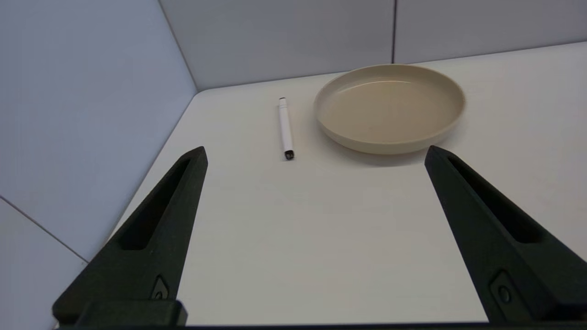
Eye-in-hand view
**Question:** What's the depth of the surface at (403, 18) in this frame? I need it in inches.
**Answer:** 20.4

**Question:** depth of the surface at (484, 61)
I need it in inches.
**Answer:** 20.9

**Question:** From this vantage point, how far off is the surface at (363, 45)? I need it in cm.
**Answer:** 55.3

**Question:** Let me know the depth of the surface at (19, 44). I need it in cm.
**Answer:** 29.1

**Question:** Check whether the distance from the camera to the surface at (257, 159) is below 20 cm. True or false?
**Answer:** False.

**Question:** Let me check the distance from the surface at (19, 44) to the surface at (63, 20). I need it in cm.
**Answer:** 6.7

